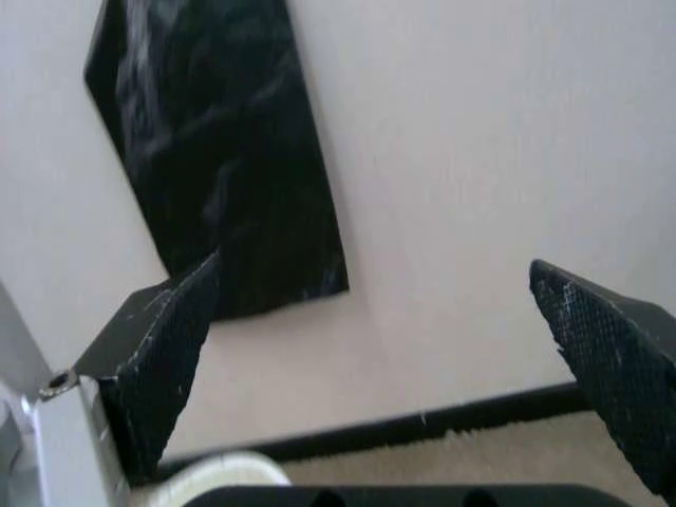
The spot at (333, 53) is at a depth of 470 mm.
Along the camera's viewing axis, the spot at (560, 412) is 589 mm out.
Relative to the camera, the spot at (338, 54) sits at a depth of 470 mm.
The real-world distance between the spot at (338, 54) and the spot at (174, 153) is approximately 265 mm.
In this image, the depth of the spot at (174, 153) is roughly 512 mm.
